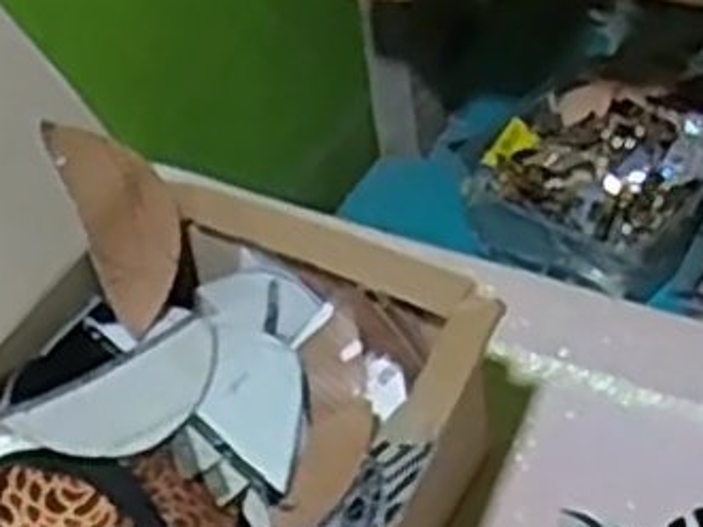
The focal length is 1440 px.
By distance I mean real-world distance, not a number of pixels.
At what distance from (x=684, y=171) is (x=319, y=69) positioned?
29.3 centimetres

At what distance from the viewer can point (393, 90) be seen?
104.9 cm

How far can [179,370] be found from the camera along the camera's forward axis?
2.276ft

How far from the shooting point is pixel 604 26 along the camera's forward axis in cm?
117.5

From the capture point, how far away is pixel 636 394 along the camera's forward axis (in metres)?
0.72

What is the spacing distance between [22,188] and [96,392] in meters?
0.10

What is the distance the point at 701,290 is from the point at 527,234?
0.13m

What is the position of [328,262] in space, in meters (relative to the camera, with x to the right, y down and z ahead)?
(-0.011, -0.001, 0.688)

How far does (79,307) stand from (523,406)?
22.6 cm

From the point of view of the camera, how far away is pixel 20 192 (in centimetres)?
68.9

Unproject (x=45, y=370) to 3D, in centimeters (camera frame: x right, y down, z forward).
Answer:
(-14.3, 5.0, 68.7)

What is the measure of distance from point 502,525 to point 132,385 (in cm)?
18.6

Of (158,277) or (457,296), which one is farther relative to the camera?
(158,277)

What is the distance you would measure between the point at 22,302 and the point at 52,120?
0.290 feet

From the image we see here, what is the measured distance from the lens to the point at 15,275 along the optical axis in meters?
0.68

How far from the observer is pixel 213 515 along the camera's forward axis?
0.65 m

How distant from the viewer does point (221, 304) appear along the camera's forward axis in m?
0.73

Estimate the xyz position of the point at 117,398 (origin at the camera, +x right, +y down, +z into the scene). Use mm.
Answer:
(-107, 62, 675)

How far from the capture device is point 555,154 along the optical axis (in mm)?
980
